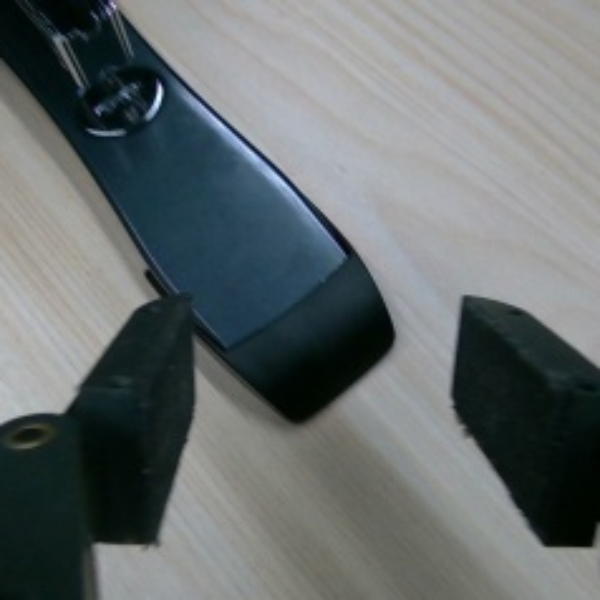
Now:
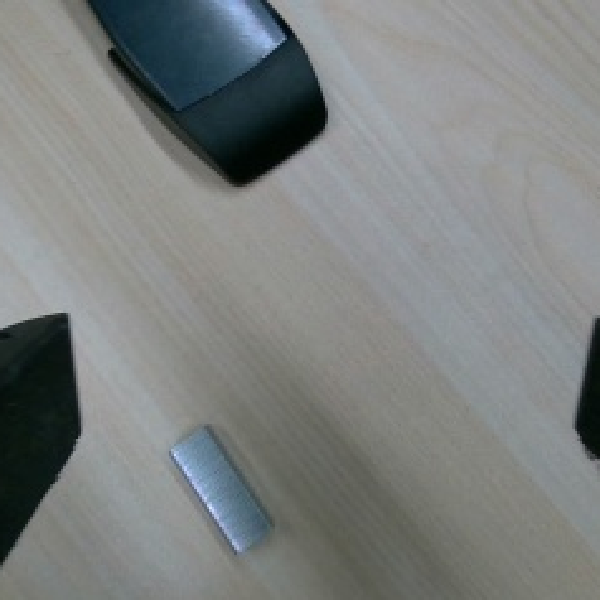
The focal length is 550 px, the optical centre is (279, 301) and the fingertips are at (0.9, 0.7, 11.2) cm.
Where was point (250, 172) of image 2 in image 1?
[309, 408]
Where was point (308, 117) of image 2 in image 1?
[372, 337]
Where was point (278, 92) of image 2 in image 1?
[338, 315]
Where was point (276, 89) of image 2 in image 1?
[336, 313]
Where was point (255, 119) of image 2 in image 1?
[315, 350]
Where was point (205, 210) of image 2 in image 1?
[261, 454]
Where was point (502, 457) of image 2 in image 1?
out of view
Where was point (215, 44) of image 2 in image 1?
[266, 267]
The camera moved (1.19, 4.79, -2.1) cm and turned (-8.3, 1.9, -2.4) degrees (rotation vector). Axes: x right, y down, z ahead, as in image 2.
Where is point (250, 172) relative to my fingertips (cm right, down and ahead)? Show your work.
Match in image 1: (309, 408)
Lens distortion: small
With the camera's turn undone = (309, 408) rotated by (8.3, -1.9, 2.4) degrees = (288, 328)
Disparity in y = 328 - 172 = 156 px
Pixels from centre = 328 - 301 = 27 px
Depth = (focal length * move down - pixels from centre * move ahead) / disparity = (550 * 4.79 - 27 * (-2.1)) / 156 = (2634.5 - (-56.7)) / 156 = 2691.2 / 156 = 17.3 cm
Right of the camera = (x - centre x) * depth / focal length = (250 - 279) * 17.3 / 550 = -0.9 cm
Down from the camera = (y - centre y) * depth / focal length = (172 - 301) * 17.3 / 550 = -4.1 cm
From the fingertips = (right, down, depth) - fingertips = (-0.9, -4.1, 17.3) - (0.9, 0.7, 11.2) = (-1.8, -4.8, 6.1) cm
Would the fingertips close on that exact spot? no
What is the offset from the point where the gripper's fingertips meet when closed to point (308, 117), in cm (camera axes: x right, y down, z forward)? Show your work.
Match in image 1: (372, 337)
Lens distortion: small
With the camera's turn undone = (372, 337) rotated by (8.3, -1.9, 2.4) degrees = (353, 261)
Disparity in y = 261 - 117 = 144 px
Pixels from centre = 261 - 301 = -40 px
Depth = (focal length * move down - pixels from centre * move ahead) / disparity = (550 * 4.79 - (-40) * (-2.1)) / 144 = (2634.5 - 84) / 144 = 2550.5 / 144 = 17.7 cm
Right of the camera = (x - centre x) * depth / focal length = (308 - 279) * 17.7 / 550 = 0.9 cm
Down from the camera = (y - centre y) * depth / focal length = (117 - 301) * 17.7 / 550 = -5.9 cm
From the fingertips = (right, down, depth) - fingertips = (0.9, -5.9, 17.7) - (0.9, 0.7, 11.2) = (0.0, -6.6, 6.5) cm
Would the fingertips close on that exact spot? no
